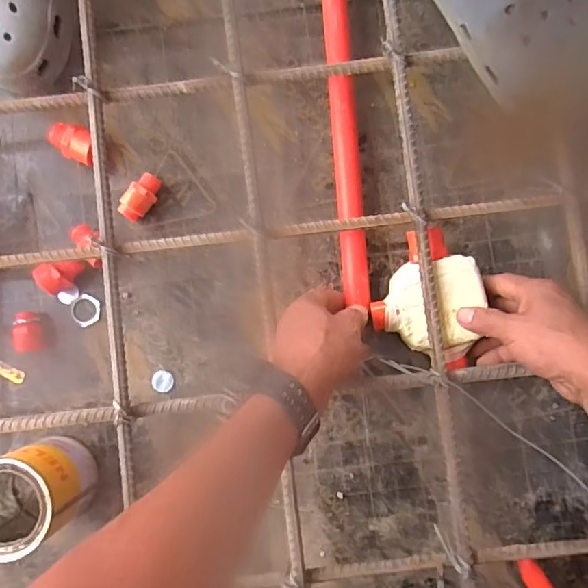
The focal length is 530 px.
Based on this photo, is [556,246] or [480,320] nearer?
[480,320]

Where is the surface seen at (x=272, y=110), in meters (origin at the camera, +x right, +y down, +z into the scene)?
(-0.022, -0.193, 0.554)

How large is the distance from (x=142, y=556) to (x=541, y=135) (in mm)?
522

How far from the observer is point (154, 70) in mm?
563

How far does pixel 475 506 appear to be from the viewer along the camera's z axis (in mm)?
519

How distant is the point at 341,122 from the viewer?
51.9 centimetres

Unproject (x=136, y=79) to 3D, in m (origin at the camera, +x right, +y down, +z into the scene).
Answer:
(-0.167, -0.227, 0.560)

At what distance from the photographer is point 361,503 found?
1.721 ft

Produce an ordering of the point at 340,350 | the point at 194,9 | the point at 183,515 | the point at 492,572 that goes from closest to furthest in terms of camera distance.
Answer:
the point at 183,515 → the point at 340,350 → the point at 492,572 → the point at 194,9

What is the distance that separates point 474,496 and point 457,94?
1.361 ft

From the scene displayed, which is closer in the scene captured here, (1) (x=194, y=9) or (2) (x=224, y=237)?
(2) (x=224, y=237)

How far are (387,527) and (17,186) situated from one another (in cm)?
52.4

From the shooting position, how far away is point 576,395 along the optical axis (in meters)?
0.394

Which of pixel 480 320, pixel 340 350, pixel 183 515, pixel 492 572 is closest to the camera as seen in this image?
pixel 183 515

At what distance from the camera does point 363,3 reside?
21.88 inches

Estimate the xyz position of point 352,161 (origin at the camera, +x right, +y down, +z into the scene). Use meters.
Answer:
(0.057, -0.129, 0.513)

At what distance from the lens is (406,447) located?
0.530 meters

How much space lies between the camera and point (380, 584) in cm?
52.0

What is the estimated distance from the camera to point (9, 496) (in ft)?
1.695

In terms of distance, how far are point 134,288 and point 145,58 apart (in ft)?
0.812

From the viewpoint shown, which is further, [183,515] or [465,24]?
[465,24]

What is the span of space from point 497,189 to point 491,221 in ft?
0.116

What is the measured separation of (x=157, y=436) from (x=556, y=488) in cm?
40.4
